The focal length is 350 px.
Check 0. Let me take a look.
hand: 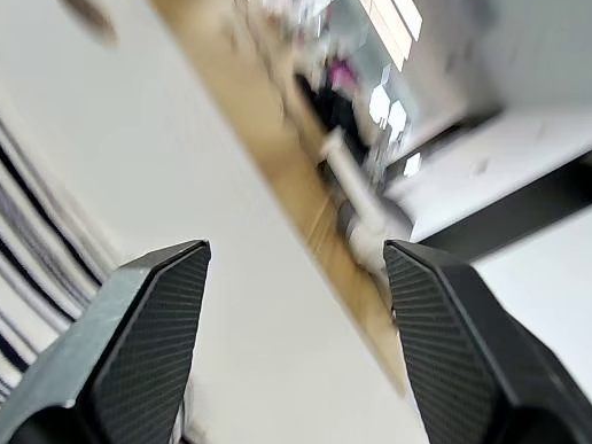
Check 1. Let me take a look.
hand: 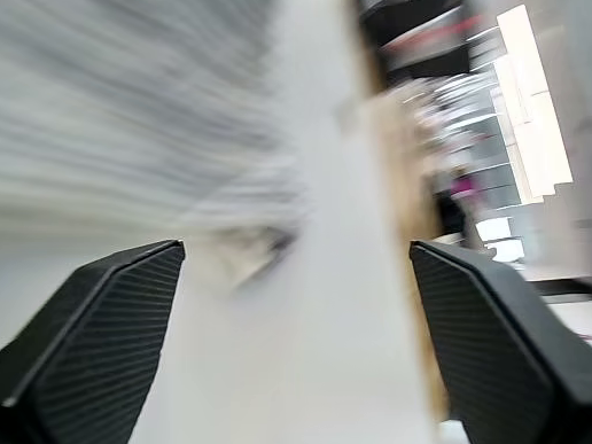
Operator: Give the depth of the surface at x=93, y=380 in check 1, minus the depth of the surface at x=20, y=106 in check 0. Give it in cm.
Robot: -11.0
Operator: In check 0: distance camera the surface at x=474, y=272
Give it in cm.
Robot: 7.1
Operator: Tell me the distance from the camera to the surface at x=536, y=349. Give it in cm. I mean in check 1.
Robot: 5.1
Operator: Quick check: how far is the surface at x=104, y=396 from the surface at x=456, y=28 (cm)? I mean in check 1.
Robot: 97.7
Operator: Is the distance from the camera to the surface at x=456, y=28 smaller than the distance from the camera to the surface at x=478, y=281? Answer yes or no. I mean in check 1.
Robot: No.
